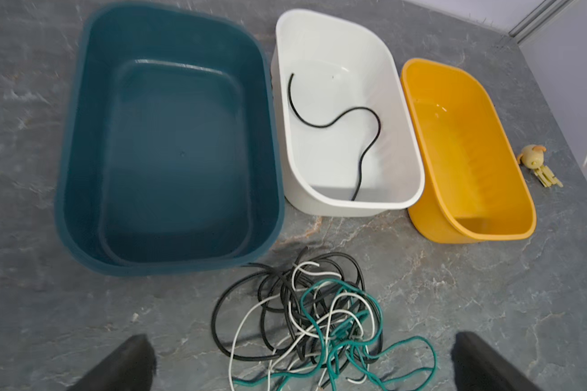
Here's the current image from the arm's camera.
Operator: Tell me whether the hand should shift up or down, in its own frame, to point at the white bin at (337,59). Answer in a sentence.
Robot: In the end effector's frame, the vertical direction toward the white bin at (337,59) is up.
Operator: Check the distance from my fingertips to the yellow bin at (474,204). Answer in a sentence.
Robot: The Euclidean distance from the gripper fingertips to the yellow bin at (474,204) is 43.9 centimeters.
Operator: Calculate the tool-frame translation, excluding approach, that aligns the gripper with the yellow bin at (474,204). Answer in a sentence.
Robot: The sideways and vertical offset from the gripper's axis to the yellow bin at (474,204) is 26.7 centimeters to the right and 14.1 centimeters down.
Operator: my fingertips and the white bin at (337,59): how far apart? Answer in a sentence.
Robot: The distance separating the white bin at (337,59) from the fingertips is 41.0 centimeters.
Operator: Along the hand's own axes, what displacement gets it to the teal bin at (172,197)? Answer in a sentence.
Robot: The TCP reaches the teal bin at (172,197) after a tool-frame translation of 11.7 centimeters to the left, 5.7 centimeters down and 19.6 centimeters forward.
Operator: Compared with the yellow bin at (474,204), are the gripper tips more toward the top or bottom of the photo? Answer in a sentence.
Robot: The gripper tips are nearer the bottom of the photo than the yellow bin at (474,204).
